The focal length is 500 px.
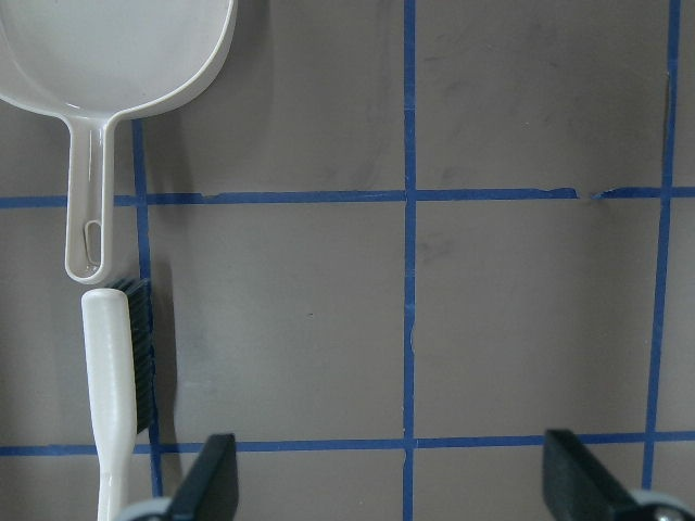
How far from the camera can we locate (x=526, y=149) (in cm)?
45.5

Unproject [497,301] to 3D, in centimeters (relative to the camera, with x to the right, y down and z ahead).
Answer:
(13.5, 4.1, 47.1)

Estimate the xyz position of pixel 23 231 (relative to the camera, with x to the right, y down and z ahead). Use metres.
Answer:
(-0.301, -0.023, 0.454)

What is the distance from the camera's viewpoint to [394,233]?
1.515 feet

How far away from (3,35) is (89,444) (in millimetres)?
371

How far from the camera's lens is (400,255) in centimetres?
46.4

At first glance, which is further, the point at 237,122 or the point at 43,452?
the point at 43,452

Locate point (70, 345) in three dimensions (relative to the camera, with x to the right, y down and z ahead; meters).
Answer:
(-0.265, 0.083, 0.468)

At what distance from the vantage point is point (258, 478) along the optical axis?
1.594 feet

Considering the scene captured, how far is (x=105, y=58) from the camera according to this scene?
430 mm

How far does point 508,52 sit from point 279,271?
28.4cm

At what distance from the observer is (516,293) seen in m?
0.47

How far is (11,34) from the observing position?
413 millimetres

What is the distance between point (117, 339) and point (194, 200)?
0.446 ft

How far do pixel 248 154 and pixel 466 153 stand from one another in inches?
7.75

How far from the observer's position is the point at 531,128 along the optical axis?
1.485 feet

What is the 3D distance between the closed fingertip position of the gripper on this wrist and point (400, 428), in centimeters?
34.2

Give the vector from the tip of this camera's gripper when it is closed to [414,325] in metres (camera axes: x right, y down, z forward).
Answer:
(0.046, 0.004, 0.313)

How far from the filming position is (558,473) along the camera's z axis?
0.14m

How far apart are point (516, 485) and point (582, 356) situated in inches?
5.64

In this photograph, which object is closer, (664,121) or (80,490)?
(664,121)

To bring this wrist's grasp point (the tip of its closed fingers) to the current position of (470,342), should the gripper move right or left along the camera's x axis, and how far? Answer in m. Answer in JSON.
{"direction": "right", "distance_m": 0.100}

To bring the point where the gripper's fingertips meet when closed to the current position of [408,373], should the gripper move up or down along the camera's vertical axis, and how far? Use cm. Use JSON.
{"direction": "down", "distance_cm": 5.1}

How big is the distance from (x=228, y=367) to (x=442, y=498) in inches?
9.67
